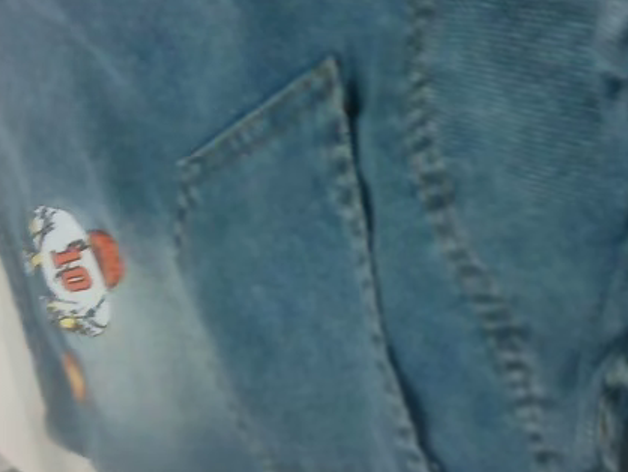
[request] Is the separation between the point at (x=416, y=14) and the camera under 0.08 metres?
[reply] No
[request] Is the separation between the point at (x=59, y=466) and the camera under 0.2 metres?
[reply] No
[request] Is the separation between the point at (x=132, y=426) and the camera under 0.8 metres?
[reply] Yes
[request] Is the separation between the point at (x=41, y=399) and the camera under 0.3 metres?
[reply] No
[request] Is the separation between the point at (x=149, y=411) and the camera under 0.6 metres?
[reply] Yes
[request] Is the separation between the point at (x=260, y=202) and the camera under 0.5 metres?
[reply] Yes
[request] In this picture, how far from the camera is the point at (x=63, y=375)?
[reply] 0.510 metres
